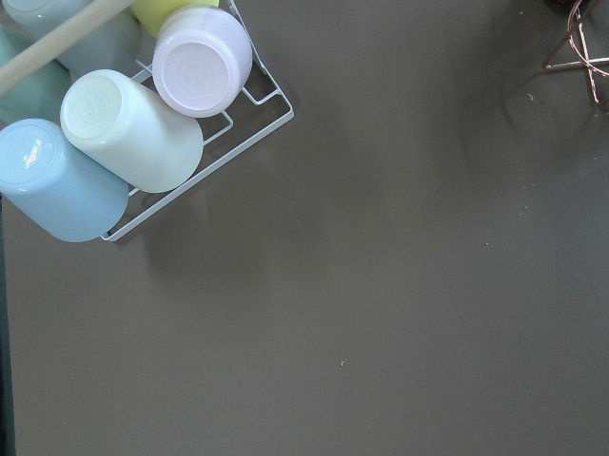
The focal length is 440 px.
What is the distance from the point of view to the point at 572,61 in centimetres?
41.6

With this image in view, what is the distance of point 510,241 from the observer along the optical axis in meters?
0.403

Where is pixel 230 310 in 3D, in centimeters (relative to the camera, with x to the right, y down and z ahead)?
(-7.1, 7.6, 42.4)

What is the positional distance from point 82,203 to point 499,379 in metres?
0.370

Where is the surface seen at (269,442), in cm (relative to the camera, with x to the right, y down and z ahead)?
(-3.2, 19.4, 40.5)

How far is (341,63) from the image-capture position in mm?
442

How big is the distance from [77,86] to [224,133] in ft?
0.558

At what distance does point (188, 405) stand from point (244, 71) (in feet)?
0.997

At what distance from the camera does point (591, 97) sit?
0.410 m

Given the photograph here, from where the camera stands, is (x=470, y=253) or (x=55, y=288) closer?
(x=470, y=253)

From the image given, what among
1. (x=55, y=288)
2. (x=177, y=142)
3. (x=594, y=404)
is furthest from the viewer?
(x=55, y=288)

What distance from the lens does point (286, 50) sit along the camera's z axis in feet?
1.478

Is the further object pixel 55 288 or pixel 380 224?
pixel 55 288

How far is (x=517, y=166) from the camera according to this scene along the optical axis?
0.410 metres

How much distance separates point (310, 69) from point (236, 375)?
308 millimetres

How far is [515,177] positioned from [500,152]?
2.7 centimetres

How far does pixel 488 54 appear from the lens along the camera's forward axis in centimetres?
42.6

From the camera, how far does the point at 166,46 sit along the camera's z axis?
0.923ft

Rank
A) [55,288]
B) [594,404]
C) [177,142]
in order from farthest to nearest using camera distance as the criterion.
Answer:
[55,288] → [594,404] → [177,142]

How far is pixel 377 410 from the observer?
398mm

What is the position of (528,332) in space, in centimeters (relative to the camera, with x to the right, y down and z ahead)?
(19.8, 9.0, 39.1)

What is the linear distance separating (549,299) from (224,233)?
12.03 inches

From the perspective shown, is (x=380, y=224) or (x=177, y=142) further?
(x=380, y=224)
